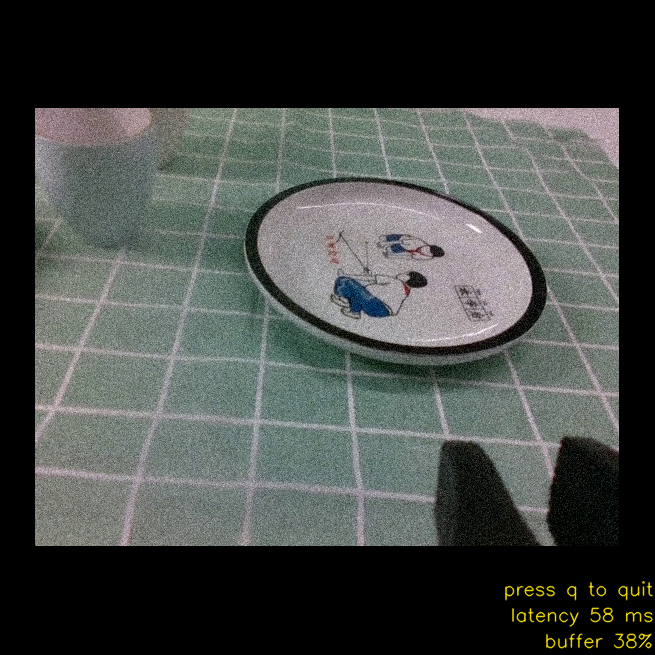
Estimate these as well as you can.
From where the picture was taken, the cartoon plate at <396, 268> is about 14.3 inches away.
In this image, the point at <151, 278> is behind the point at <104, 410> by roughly 2.9 inches.
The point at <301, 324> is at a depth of 11.7 inches.
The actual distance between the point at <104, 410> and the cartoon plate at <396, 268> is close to 7.9 inches.
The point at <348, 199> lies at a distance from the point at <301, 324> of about 5.8 inches.
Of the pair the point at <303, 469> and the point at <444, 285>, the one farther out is the point at <444, 285>.
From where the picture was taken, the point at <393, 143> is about 20.0 inches away.
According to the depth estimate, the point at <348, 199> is 16.1 inches from the camera.
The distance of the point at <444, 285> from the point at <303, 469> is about 6.5 inches.
